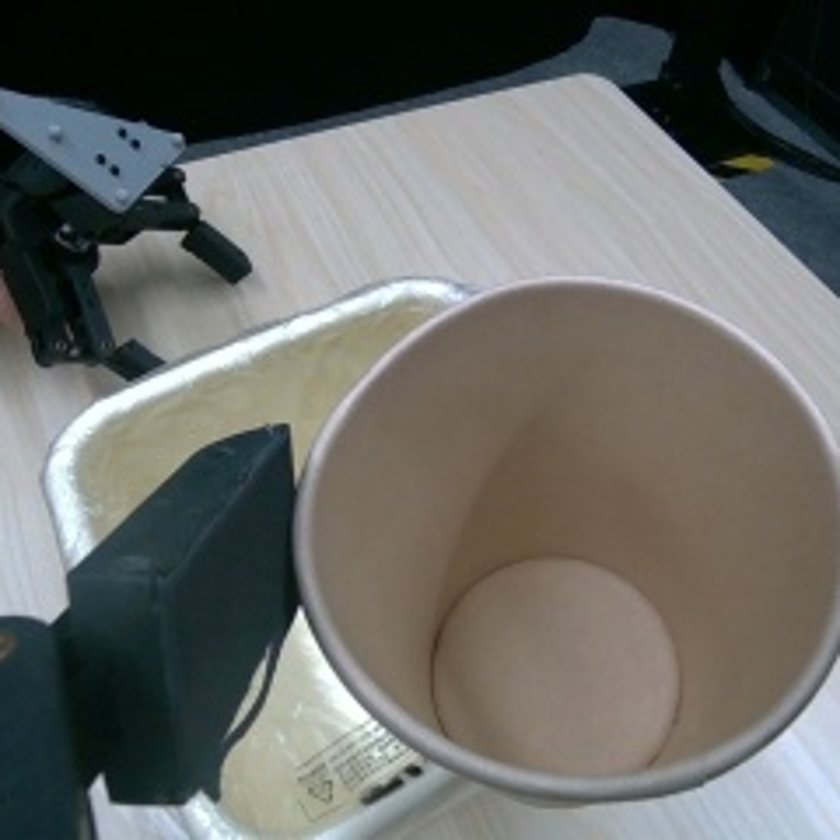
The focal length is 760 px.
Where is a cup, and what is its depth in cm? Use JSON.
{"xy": [579, 523], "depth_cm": 17.0}
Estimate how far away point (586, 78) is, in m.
0.654
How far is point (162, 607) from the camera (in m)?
0.062
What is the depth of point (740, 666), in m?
0.114
